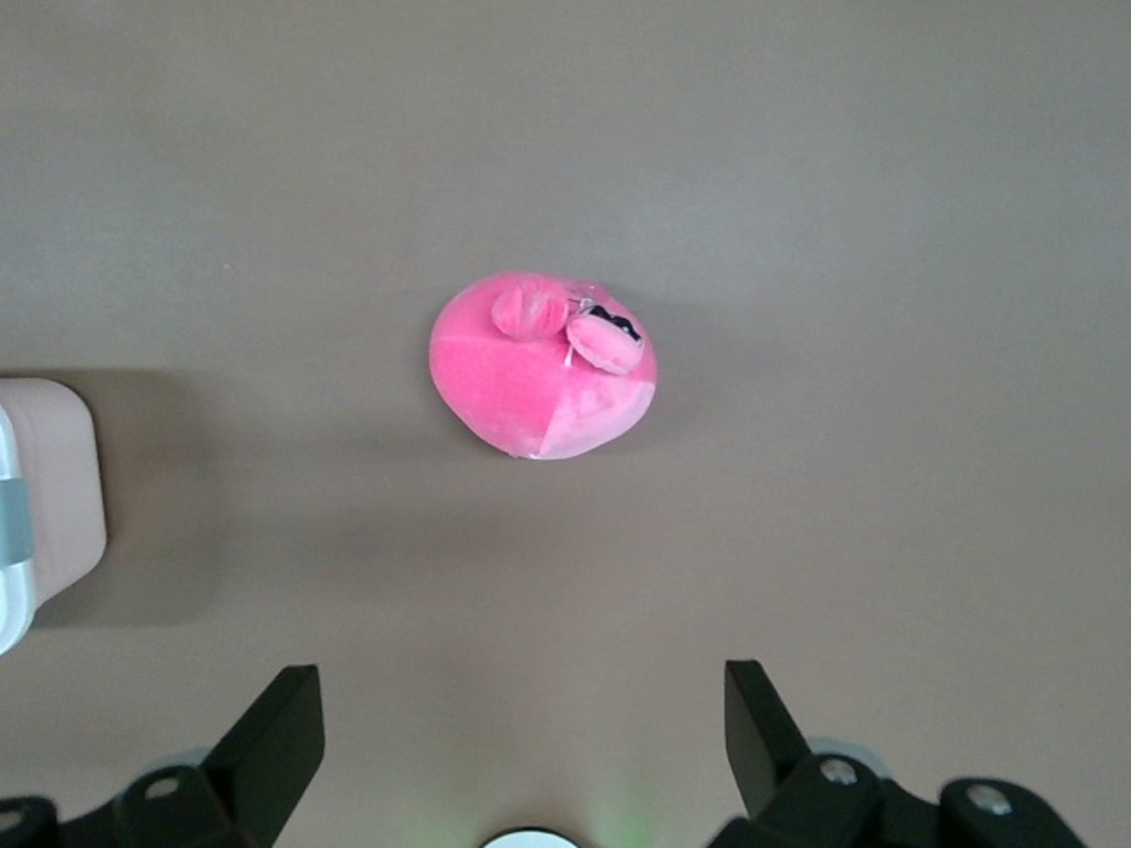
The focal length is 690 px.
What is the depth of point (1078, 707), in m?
0.700
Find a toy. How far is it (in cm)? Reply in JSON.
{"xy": [539, 371], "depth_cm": 49.4}
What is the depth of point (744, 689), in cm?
13.2
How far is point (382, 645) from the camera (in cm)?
68.6
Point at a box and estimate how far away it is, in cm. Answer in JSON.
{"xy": [46, 493], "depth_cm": 55.9}
